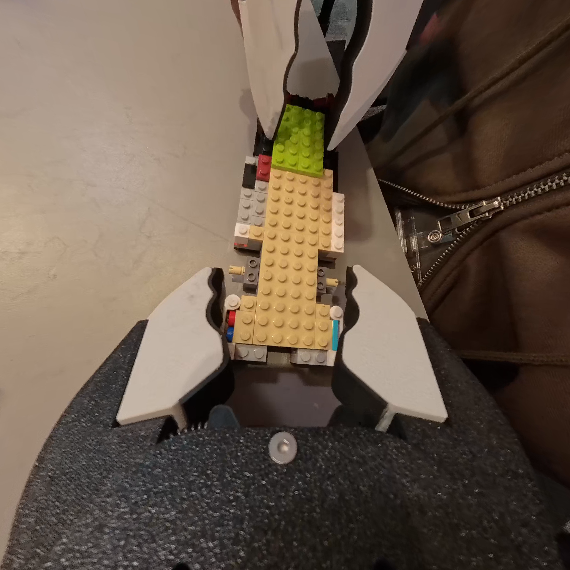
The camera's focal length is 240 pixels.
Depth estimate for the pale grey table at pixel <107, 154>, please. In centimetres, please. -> Relative to the camera, the pale grey table at pixel <107, 154> sits at a depth of 14.6 cm.
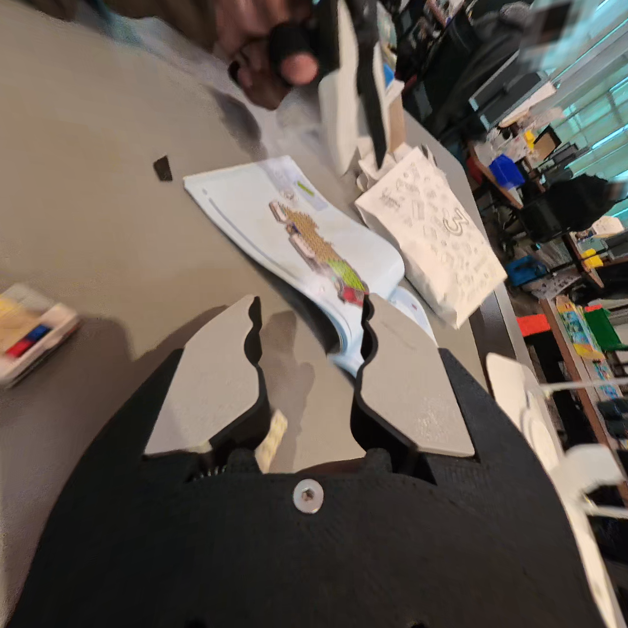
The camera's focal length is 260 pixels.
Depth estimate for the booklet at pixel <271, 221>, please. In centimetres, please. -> Relative to the camera, the booklet at pixel <271, 221> sits at a depth of 21.9 cm.
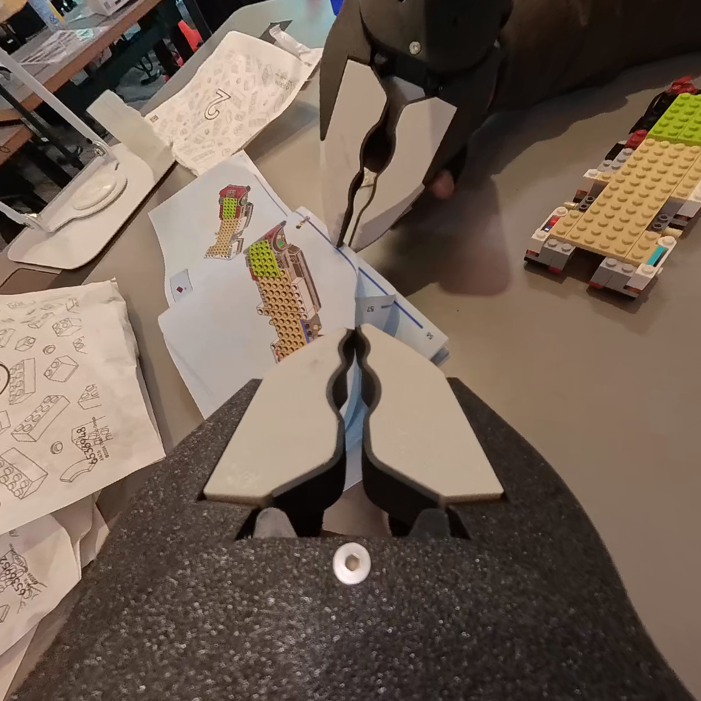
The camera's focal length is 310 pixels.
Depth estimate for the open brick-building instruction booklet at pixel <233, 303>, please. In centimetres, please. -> Relative to the camera, the open brick-building instruction booklet at pixel <233, 303> sits at a depth of 21.2 cm.
